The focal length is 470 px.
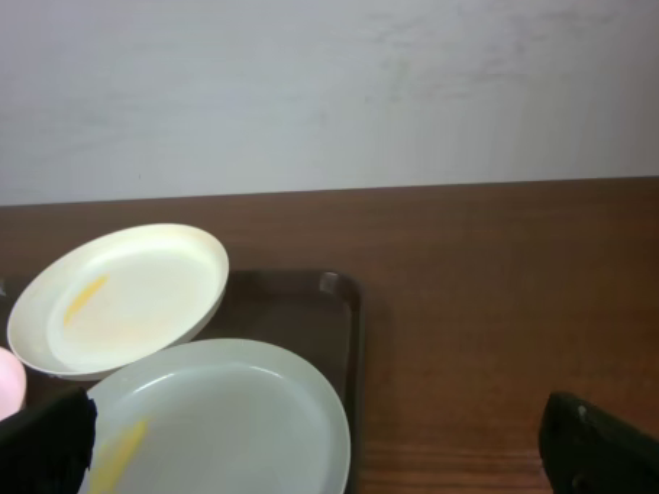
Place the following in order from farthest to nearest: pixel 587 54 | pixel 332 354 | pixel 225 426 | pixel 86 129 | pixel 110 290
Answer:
pixel 86 129 > pixel 587 54 > pixel 110 290 > pixel 332 354 > pixel 225 426

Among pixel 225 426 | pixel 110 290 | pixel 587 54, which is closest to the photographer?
pixel 225 426

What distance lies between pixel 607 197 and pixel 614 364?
28.3 cm

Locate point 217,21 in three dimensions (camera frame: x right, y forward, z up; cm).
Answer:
(-12.9, 53.5, 26.2)

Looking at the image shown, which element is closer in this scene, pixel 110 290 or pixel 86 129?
pixel 110 290

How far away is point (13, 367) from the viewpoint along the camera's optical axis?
1.118ft

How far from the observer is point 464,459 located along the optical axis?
0.273 meters

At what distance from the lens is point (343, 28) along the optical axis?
1.733 feet

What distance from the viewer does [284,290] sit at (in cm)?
43.3

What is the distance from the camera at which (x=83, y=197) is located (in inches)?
26.47

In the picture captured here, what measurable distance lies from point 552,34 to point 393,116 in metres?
0.191

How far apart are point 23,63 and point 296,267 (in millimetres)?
451

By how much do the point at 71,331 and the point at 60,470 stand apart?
35.6cm

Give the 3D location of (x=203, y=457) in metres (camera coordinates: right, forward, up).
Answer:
(-0.076, 0.282, -0.127)

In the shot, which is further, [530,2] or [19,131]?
[19,131]

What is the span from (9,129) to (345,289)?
0.538m

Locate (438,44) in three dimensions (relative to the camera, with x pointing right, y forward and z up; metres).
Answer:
(0.122, 0.529, 0.229)

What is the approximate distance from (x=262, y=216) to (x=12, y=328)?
290 mm

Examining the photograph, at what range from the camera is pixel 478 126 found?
57.1 centimetres

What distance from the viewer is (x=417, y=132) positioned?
1.909ft

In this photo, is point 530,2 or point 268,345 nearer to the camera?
point 268,345

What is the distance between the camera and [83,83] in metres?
0.585

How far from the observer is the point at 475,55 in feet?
1.740
